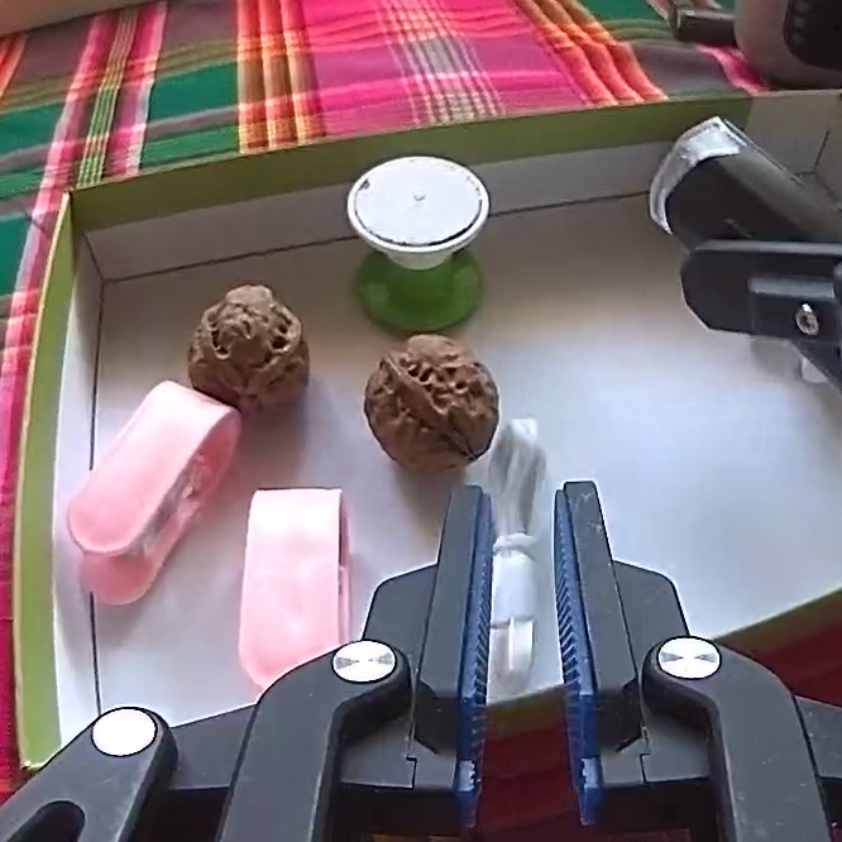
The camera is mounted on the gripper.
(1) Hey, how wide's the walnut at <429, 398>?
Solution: Around 2.7 centimetres
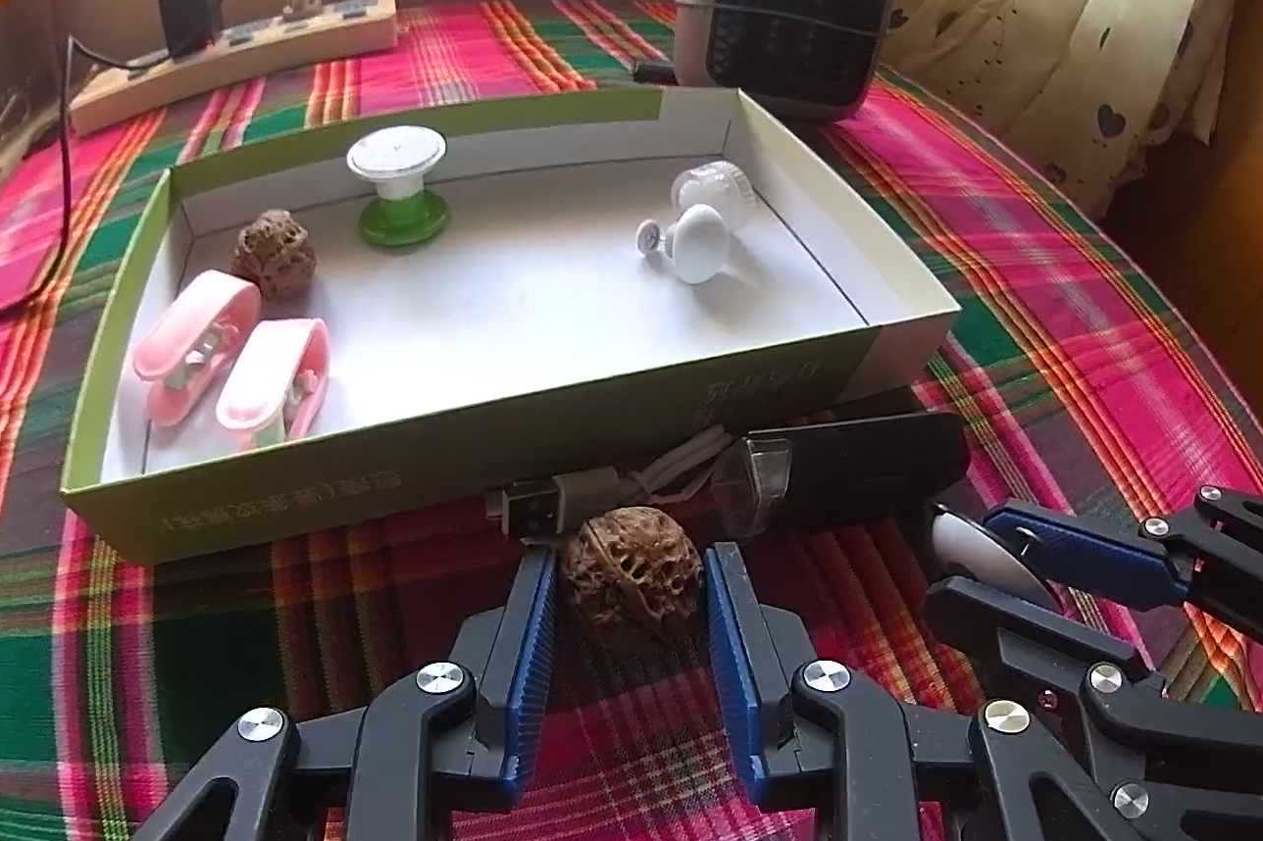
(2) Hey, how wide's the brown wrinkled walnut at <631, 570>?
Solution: Around 2.6 centimetres
